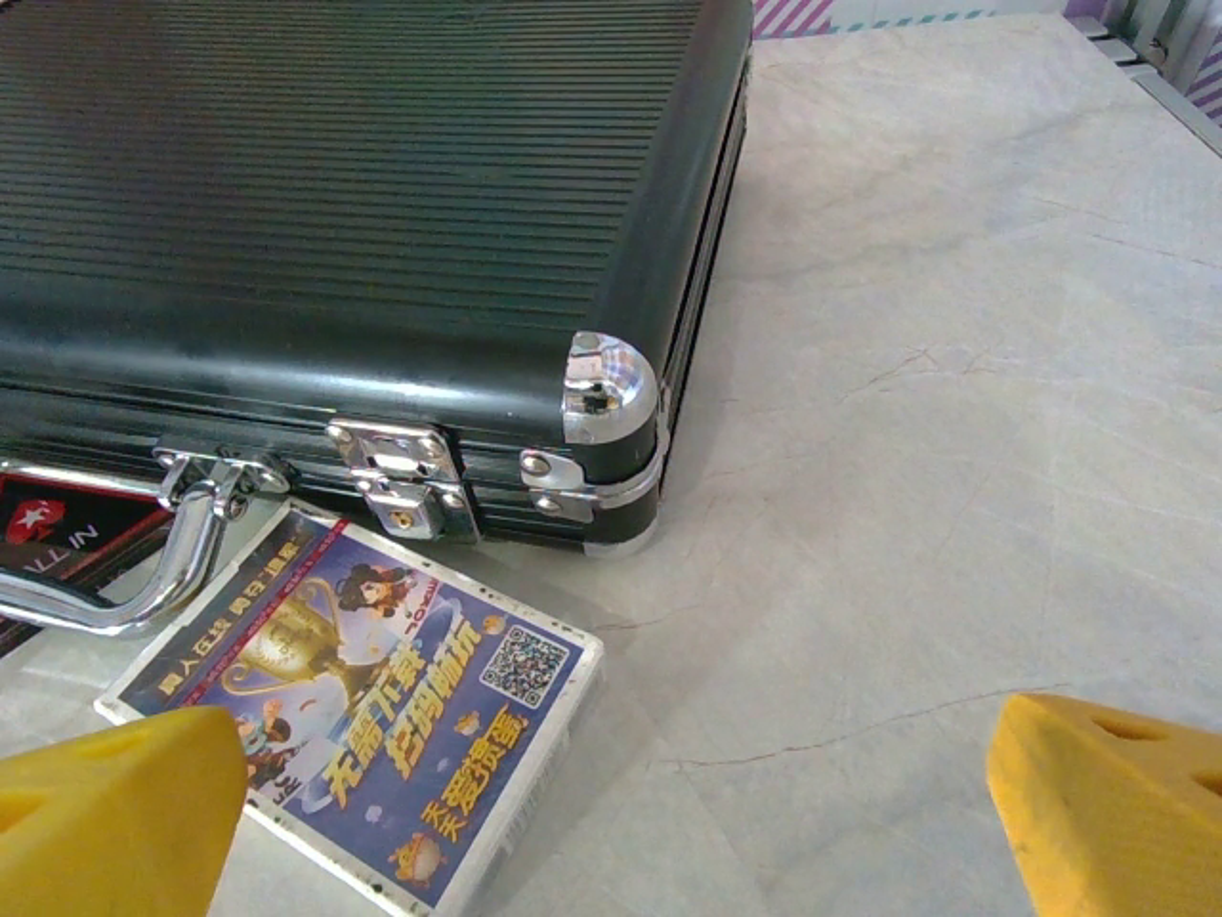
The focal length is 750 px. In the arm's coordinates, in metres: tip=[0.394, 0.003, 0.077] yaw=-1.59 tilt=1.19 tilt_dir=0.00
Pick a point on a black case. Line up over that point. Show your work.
Black case: at (388, 249)
Going straight down, the gripper lands at: (635, 876)
Error right in the picture ~ -0.049 m
Error up in the picture ~ 0.110 m
Picture right, in the arm's axes = (cos(yaw), sin(yaw)) = (cos(-1.59), sin(-1.59)) = (-0.019, -1.000)
Picture up, in the arm's axes = (-sin(yaw), cos(yaw)) = (1.000, -0.019)
Move = error right * picture right + error up * picture up = -0.049 * (-0.019, -1.000) + 0.110 * (1.000, -0.019) = (0.111, 0.047) m
Target = tip + move = (0.394, 0.003) + (0.111, 0.047) = (0.505, 0.050) m
Length of the move = sqrt(0.111**2 + 0.047**2) = 0.121 m
Lined up before the move (within 0.02 m)? 0.121 >= 0.02, so no
